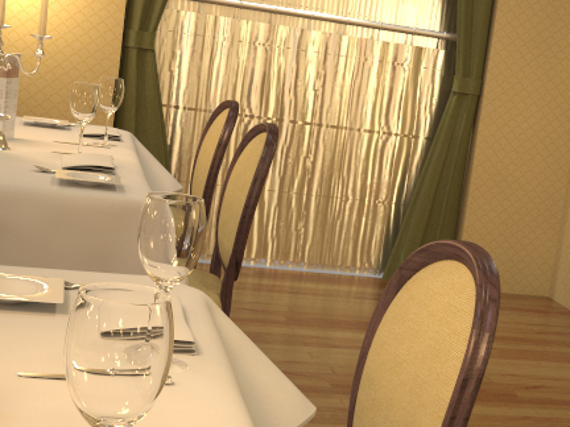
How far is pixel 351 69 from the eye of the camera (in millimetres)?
6147

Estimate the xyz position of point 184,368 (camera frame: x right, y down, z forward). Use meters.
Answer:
(-0.13, 0.21, 1.59)

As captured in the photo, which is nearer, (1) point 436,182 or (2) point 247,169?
(2) point 247,169

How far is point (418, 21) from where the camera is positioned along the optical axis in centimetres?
620

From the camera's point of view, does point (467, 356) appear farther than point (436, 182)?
No

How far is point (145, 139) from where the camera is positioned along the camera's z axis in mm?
5876

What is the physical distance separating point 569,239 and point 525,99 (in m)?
0.79

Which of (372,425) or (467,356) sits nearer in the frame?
(467,356)

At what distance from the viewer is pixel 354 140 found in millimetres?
6200

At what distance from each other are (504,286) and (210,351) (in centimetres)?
478

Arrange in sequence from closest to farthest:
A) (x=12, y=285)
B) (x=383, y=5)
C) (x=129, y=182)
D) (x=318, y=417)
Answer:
(x=12, y=285) < (x=129, y=182) < (x=318, y=417) < (x=383, y=5)

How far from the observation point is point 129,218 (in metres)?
3.05

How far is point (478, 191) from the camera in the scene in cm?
618

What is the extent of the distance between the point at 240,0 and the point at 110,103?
2.09 m

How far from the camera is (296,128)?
20.1ft

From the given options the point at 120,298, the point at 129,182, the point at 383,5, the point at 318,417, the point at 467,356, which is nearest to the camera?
the point at 120,298

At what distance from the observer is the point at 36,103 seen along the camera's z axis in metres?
5.73

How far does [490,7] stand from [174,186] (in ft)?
7.42

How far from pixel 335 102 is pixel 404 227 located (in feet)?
2.48

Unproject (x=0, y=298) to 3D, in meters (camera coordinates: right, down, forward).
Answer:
(-0.41, 0.12, 1.76)

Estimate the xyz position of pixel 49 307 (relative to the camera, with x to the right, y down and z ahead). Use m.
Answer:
(-0.35, 0.14, 1.83)

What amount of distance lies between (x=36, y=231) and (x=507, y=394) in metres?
2.07

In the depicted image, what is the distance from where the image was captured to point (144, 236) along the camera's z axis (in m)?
1.54
